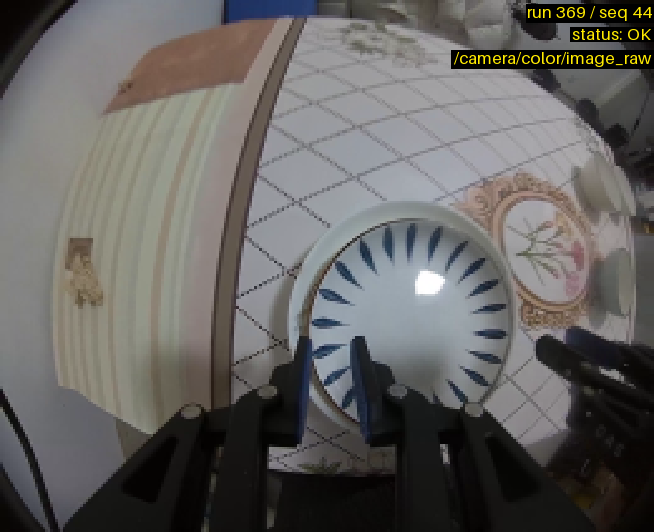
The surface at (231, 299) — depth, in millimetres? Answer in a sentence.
The camera sees the surface at (231, 299) at a depth of 219mm.
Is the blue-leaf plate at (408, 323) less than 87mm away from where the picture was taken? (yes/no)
No.
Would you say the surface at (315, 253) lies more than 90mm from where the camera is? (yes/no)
Yes.
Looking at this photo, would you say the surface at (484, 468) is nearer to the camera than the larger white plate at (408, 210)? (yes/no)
Yes.
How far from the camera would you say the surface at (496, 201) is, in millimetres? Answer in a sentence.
Along the camera's viewing axis, the surface at (496, 201) is 231mm out.
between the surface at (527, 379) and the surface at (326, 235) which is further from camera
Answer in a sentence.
In this photo, of the surface at (527, 379) and the surface at (326, 235), the more distant one is the surface at (527, 379).
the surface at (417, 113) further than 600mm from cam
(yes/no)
No.
